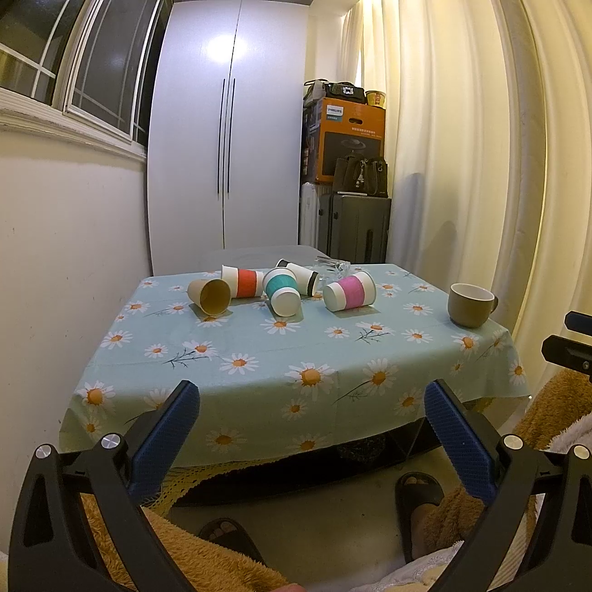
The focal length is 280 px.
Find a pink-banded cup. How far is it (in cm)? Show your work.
Position in the image: (349, 291)
Edge pixels: (324, 298), (375, 285)
Size in the image = √((375 − 324)² + (298 − 285)²) = 53 px
Actual size ≈ 10.7 cm
Distance = focal length × actual size / size in the image = 280 × 10.7 / 53 = 56.5 cm
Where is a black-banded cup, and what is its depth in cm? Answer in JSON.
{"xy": [303, 278], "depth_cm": 60.6}
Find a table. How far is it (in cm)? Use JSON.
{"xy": [266, 410], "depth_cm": 35.6}
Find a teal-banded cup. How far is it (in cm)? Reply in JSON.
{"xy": [283, 291], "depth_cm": 50.8}
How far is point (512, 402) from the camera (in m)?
0.55
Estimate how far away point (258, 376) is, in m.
0.36
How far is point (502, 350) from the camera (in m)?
0.50
